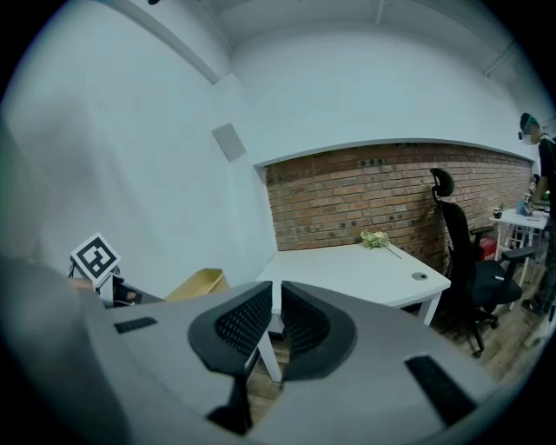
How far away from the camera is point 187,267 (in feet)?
1.558

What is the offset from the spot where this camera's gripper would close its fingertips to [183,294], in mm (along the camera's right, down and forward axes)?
(-198, 108, 124)

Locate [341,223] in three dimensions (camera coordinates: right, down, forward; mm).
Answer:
(461, 22, 885)

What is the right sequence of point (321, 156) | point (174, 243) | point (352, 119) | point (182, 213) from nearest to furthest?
point (174, 243), point (182, 213), point (352, 119), point (321, 156)

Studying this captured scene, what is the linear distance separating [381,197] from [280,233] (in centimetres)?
80.1

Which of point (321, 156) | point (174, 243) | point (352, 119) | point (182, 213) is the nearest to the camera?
point (174, 243)

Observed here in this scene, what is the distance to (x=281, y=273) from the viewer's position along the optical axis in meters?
0.669

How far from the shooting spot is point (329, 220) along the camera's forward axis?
907mm

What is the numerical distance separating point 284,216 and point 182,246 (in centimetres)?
70.4

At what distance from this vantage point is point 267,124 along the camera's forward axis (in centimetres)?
78.7

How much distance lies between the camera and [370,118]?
61.3 cm

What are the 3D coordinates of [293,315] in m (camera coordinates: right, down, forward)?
(0.012, 0.070, 0.085)

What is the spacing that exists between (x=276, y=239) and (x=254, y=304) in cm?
95.8

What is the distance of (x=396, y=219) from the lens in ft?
2.501

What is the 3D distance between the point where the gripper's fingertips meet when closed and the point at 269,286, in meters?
0.006

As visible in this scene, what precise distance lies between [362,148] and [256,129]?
2.521ft

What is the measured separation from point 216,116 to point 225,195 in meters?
0.557

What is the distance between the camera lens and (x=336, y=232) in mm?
901

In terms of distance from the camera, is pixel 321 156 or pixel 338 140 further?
pixel 321 156

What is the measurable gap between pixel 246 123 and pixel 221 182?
19.33 inches

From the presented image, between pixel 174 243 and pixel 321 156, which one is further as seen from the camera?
pixel 321 156

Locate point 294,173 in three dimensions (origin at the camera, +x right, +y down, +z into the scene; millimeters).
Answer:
(131, -353, 943)

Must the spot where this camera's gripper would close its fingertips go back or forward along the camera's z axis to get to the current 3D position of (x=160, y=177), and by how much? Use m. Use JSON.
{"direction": "forward", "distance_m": 0.294}

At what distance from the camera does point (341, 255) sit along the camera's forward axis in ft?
2.438

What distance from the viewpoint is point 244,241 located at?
2.912 ft

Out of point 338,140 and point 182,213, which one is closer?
point 182,213

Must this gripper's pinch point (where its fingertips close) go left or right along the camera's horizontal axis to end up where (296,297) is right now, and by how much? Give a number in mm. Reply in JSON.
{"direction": "right", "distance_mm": 20}
